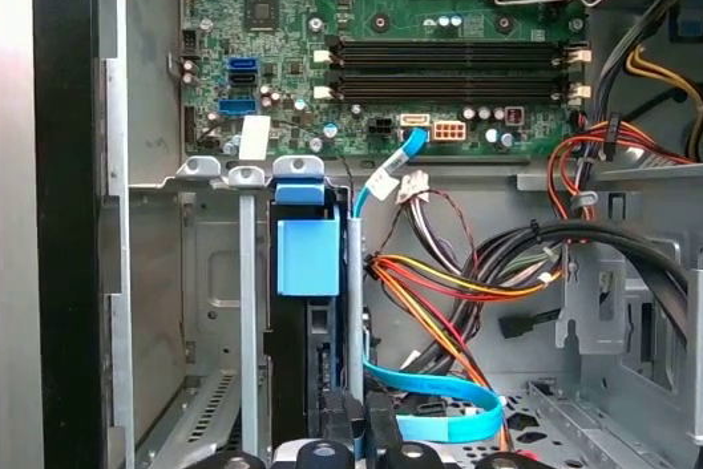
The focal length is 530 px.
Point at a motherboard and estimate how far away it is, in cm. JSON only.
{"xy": [360, 16], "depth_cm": 31.6}
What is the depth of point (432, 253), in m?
0.299
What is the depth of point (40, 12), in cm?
16.1
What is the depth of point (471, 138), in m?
0.318
